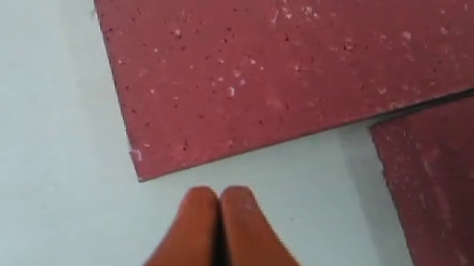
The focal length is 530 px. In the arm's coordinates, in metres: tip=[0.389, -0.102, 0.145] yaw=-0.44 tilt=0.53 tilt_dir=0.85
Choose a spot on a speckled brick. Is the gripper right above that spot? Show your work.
Speckled brick: pixel (277, 17)
Where the gripper would land: (166, 195)
Error right in the picture ≈ 0.047 m
Error up in the picture ≈ 0.084 m
Picture right, in the arm's axes = (cos(yaw), sin(yaw)) = (cos(-0.44), sin(-0.44)) = (0.905, -0.426)
Picture up, in the arm's axes = (-sin(yaw), cos(yaw)) = (0.426, 0.905)
Move = error right · picture right + error up · picture up = 0.047 · (0.905, -0.426) + 0.084 · (0.426, 0.905) = (0.078, 0.056) m
Goal = tip + move = (0.389, -0.102) + (0.078, 0.056) = (0.467, -0.046) m
Length of the move = √(0.078² + 0.056²) = 0.096 m
Lined up (within 0.02 m)? 0.096 ≥ 0.02, so no
